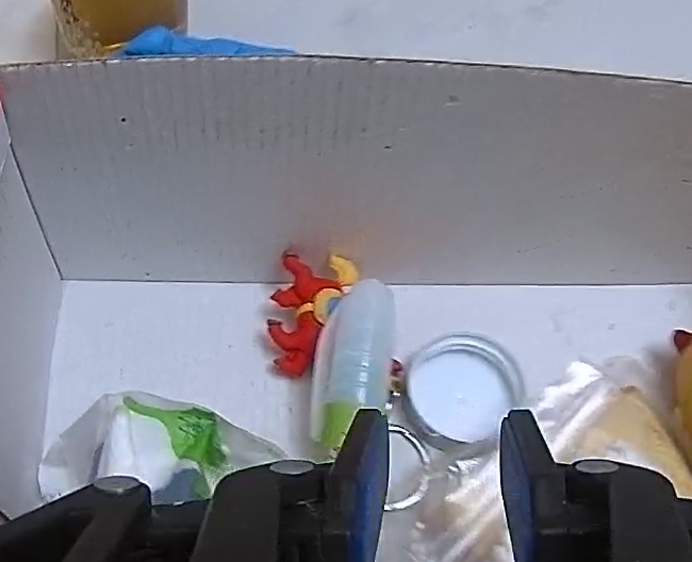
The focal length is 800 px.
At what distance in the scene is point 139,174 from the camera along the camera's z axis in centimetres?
24.0

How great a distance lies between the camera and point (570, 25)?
38.6 centimetres

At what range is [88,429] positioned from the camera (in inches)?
9.27

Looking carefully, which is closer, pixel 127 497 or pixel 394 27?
pixel 127 497

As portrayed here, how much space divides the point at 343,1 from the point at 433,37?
0.050 m

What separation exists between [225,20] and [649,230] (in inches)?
8.79

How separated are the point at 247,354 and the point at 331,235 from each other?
0.051 m

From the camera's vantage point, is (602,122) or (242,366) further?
(242,366)

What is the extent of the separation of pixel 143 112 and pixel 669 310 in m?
0.209

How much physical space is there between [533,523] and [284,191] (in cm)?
16.6

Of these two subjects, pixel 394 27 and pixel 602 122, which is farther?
pixel 394 27

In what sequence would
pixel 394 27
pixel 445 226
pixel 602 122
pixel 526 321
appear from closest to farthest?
1. pixel 602 122
2. pixel 445 226
3. pixel 526 321
4. pixel 394 27

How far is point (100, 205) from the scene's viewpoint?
0.251 metres

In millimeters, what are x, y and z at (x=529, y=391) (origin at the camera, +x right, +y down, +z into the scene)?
(64, 39, 276)

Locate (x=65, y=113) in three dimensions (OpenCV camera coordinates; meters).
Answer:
(-0.081, -0.047, 0.216)

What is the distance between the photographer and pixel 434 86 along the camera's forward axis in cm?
21.5

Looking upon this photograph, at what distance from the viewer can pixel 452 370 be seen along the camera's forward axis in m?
0.276

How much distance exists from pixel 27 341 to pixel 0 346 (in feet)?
0.086

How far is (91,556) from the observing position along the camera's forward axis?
8.2 centimetres

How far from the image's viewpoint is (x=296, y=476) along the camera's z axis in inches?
4.35

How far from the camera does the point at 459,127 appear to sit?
22.8 cm

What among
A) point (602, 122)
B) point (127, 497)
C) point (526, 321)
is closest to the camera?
point (127, 497)

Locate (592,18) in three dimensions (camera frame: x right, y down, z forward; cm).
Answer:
(12.8, -13.9, 39.1)
